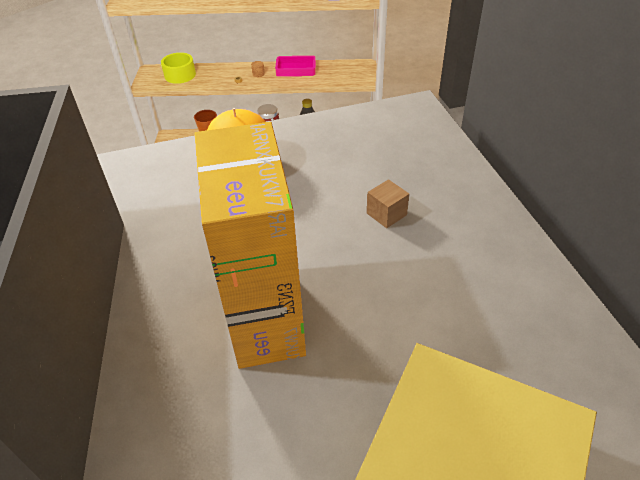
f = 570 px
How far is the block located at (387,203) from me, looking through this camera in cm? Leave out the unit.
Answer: 57.8
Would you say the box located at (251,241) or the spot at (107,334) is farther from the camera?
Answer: spot at (107,334)
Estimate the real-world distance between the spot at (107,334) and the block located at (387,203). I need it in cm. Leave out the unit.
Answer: 29.5
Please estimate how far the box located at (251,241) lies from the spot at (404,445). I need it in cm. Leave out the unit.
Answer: 16.1
